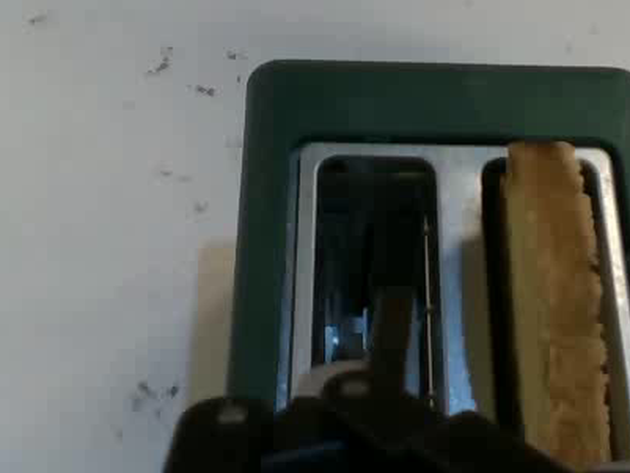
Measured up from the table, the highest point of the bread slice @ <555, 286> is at two hundred thirteen millimetres.
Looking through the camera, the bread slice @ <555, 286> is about two hundred eight millimetres away.
